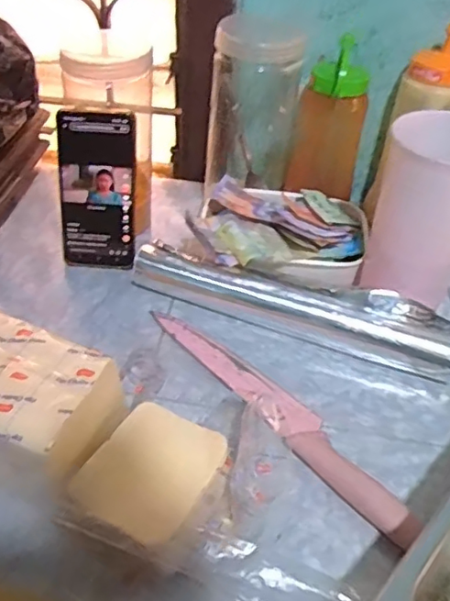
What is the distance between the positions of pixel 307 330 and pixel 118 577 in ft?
0.897

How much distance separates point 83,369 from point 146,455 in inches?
2.93

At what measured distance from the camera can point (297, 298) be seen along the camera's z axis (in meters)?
0.538

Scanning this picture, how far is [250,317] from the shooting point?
1.847 feet

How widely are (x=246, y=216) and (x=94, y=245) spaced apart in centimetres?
16.1

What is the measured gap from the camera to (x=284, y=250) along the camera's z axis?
55.4 centimetres

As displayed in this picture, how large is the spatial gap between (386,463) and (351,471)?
30 millimetres

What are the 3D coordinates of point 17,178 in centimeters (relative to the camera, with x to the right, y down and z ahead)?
(-25.1, -14.7, 65.6)

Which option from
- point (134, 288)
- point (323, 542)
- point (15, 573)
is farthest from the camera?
point (134, 288)

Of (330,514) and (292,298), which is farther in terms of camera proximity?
(292,298)

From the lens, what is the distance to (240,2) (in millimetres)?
582

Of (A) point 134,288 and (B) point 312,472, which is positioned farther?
(A) point 134,288

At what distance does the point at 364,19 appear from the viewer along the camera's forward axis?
1.909 ft

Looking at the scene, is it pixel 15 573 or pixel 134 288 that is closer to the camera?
pixel 15 573

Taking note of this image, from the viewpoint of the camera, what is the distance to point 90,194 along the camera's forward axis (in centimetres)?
56.0

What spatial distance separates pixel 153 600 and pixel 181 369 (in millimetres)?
189

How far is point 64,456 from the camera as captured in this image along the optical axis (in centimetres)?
38.5

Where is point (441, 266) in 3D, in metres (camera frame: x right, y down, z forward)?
(0.185, -0.031, 0.520)

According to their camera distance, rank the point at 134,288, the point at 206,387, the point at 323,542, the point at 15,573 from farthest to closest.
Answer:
the point at 134,288 > the point at 206,387 > the point at 323,542 > the point at 15,573

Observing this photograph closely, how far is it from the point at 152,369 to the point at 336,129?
32.0 cm

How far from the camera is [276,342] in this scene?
549mm

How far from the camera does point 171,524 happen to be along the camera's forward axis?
366 millimetres

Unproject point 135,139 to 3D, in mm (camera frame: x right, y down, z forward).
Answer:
(-88, -157, 537)
